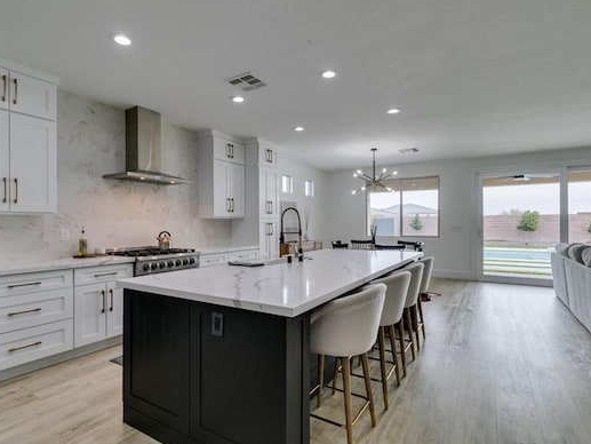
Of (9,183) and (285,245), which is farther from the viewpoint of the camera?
(285,245)

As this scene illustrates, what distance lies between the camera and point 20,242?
3.00m

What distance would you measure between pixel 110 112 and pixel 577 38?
4467 mm

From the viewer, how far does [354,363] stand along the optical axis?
2998 millimetres

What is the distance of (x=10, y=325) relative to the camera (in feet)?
8.14

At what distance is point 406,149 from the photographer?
248 inches

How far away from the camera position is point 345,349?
1.72 m

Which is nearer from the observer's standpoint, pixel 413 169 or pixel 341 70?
pixel 341 70

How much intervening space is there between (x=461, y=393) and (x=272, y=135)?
409 cm

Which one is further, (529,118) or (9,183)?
(529,118)

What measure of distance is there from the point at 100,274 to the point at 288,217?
4.50 m

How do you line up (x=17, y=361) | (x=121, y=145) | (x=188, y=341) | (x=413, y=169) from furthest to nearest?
(x=413, y=169)
(x=121, y=145)
(x=17, y=361)
(x=188, y=341)

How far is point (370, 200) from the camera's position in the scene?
27.9 ft

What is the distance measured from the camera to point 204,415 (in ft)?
5.47

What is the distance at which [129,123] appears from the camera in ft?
12.6

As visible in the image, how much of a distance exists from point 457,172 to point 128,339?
729cm

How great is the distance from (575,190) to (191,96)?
714cm

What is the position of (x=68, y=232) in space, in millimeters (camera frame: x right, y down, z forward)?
(-2416, 114, 3360)

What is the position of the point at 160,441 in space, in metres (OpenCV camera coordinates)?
(-0.76, 1.23, 1.82)

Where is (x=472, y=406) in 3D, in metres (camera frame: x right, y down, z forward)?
(1.18, 1.24, 2.28)

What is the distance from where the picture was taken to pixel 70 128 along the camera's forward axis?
11.1ft

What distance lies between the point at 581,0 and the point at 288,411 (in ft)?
9.65

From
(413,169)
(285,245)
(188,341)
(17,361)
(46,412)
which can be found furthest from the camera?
(413,169)
